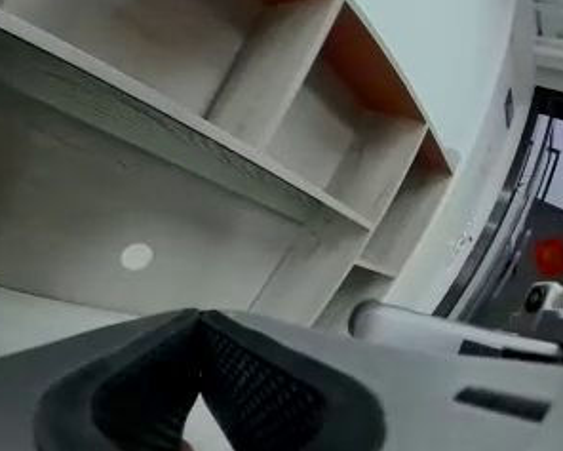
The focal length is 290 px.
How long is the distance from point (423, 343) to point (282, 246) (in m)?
0.488

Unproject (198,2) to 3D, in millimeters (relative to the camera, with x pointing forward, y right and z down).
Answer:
(289, -92, -286)

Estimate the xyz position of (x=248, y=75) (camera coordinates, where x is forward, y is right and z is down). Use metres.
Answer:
(0.332, -0.035, -0.190)

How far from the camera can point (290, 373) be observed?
7.6 centimetres

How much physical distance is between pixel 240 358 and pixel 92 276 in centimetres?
39.7

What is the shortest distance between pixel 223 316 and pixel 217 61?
36.0 cm

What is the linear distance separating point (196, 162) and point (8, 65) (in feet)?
0.880

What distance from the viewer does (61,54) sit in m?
0.139

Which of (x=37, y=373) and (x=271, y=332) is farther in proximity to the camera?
(x=271, y=332)

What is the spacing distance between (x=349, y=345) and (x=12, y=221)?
40.0 centimetres

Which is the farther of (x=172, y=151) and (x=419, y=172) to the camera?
(x=419, y=172)

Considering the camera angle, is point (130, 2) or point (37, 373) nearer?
point (37, 373)

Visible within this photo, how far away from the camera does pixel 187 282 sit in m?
0.501

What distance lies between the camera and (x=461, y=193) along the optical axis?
127.0 centimetres

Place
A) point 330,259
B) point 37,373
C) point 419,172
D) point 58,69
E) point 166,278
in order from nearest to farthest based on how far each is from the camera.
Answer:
point 37,373 < point 58,69 < point 166,278 < point 330,259 < point 419,172

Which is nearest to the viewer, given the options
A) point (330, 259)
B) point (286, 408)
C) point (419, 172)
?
point (286, 408)

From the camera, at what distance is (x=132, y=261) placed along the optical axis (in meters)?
0.411

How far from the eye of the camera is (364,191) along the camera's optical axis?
0.550m

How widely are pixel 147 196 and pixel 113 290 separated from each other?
6.85 inches

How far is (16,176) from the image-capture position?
246mm

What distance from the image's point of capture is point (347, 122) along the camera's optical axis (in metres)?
0.564

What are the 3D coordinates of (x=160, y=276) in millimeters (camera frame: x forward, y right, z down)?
(459, -199, 93)

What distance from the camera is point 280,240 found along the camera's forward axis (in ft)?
1.961
